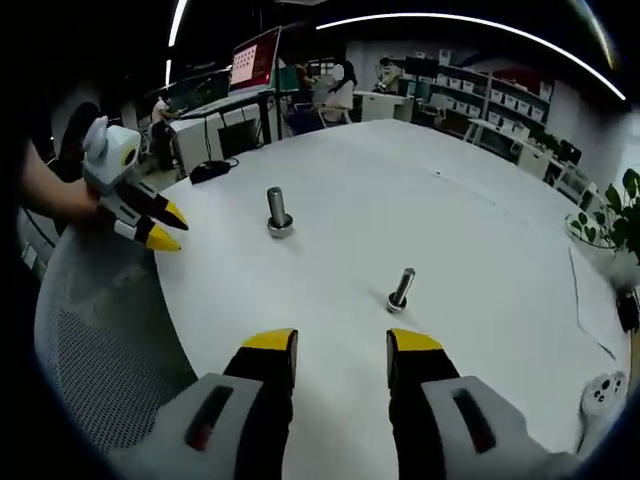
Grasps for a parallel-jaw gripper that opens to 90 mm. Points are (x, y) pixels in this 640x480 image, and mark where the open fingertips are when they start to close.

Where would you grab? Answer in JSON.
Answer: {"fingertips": [[258, 215], [297, 206]]}

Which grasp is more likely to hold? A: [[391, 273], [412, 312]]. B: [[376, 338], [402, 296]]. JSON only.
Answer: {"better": "A", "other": "finger_hits_object"}

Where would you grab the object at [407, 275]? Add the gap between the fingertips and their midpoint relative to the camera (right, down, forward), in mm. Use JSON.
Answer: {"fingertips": [[382, 300], [418, 283]], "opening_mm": 44, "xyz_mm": [64, 49, 186]}

